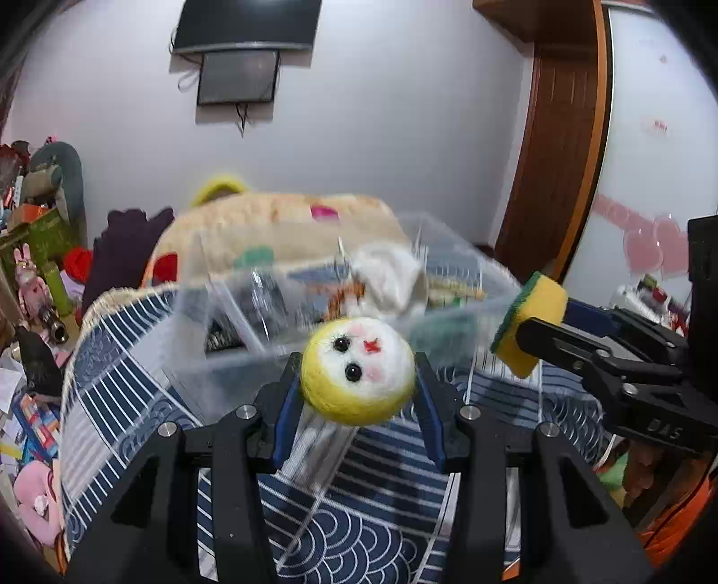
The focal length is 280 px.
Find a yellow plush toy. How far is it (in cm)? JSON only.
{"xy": [357, 365], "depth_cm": 9.7}
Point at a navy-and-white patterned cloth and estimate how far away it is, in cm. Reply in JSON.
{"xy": [357, 506], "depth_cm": 12.7}
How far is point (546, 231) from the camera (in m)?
1.690
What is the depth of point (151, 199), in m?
1.114
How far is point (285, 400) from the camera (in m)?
0.091
